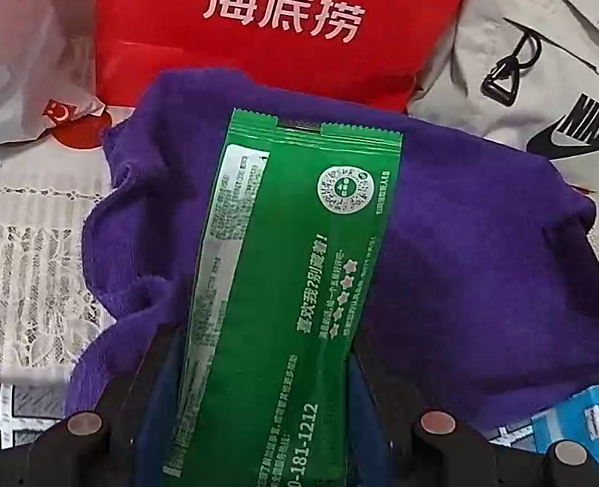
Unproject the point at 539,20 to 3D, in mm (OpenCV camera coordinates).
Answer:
(196, -173, 298)

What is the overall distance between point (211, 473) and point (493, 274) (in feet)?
0.863

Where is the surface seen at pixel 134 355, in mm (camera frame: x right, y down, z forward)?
(-58, 41, 153)

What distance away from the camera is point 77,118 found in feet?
0.882

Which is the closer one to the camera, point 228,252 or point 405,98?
point 228,252

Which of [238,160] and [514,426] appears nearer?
[238,160]

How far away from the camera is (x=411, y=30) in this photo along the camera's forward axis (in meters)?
0.273

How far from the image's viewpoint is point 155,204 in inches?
8.49

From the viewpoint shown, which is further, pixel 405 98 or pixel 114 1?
pixel 405 98

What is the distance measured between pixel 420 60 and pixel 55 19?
9.61 inches

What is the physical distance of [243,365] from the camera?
4.07 inches

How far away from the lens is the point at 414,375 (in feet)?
0.776

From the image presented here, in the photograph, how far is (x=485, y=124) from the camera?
0.344 meters

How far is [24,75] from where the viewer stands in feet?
0.697

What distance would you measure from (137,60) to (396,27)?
16.9 centimetres

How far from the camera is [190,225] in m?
0.245

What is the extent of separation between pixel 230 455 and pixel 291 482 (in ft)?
0.050
